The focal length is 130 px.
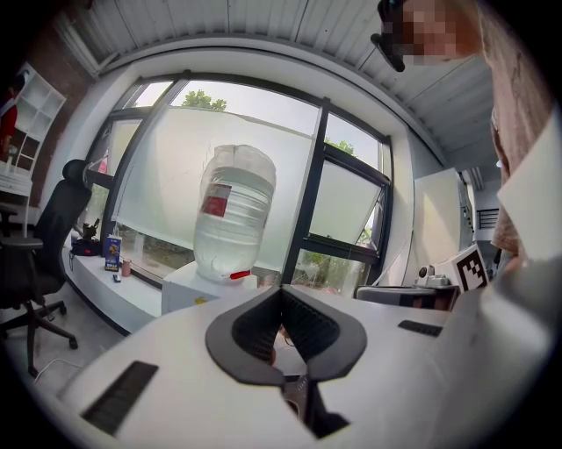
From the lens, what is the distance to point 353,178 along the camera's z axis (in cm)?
117.4

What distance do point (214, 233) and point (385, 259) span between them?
1.454 meters

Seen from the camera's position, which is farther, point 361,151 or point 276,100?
point 361,151

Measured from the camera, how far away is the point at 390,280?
3.093 ft

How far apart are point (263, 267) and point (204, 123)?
135.5 cm

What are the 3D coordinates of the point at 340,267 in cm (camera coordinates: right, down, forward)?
(57.6, 42.4, 116.8)

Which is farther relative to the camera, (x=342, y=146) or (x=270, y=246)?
(x=342, y=146)

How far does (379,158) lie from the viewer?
51.17 inches

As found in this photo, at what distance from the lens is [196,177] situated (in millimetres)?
904

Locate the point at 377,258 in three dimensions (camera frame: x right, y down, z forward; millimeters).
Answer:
(948, 347, 1103)

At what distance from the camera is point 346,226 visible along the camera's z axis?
3.762 ft

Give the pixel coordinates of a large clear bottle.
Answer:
[233,210]

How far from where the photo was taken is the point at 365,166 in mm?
1136

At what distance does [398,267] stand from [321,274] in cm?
70.1

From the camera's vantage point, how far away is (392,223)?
1.089m

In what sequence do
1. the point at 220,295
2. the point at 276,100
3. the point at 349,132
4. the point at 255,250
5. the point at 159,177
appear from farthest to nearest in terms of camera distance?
the point at 349,132 > the point at 276,100 > the point at 159,177 > the point at 255,250 > the point at 220,295

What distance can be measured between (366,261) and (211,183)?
1333 mm

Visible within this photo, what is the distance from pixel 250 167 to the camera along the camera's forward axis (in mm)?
399
